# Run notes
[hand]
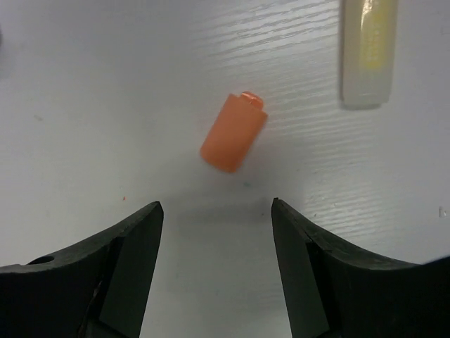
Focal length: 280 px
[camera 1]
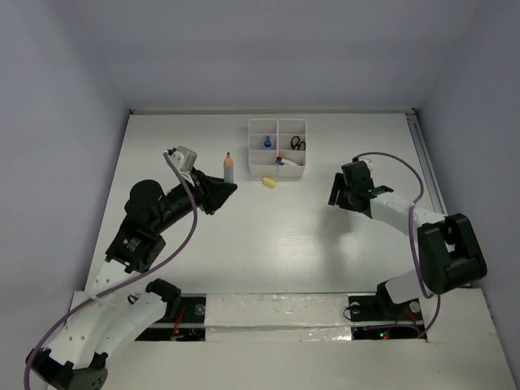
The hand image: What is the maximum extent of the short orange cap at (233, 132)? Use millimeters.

48 millimeters

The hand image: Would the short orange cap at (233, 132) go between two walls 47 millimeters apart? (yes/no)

yes

